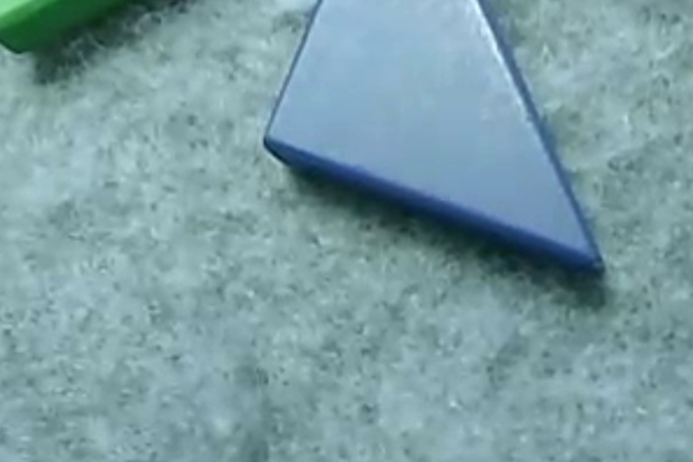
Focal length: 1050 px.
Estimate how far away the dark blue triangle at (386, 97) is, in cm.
13.1
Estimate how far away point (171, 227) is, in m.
0.145
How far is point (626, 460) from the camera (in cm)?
13.1
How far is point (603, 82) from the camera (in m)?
0.136
